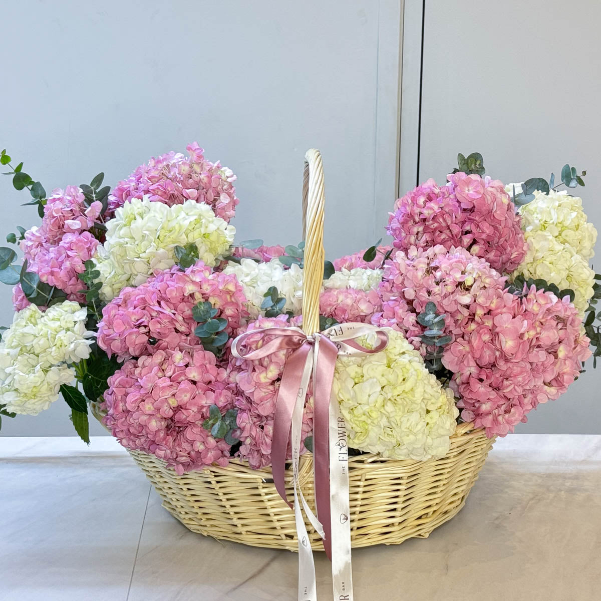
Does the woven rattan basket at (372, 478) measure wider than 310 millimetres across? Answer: yes
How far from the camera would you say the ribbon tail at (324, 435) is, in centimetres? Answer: approx. 119.4 centimetres
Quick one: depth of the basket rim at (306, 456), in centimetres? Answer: approx. 122.9 centimetres
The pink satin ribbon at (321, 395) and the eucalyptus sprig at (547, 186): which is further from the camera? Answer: the eucalyptus sprig
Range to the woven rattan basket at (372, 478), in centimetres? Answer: approx. 125.5 centimetres
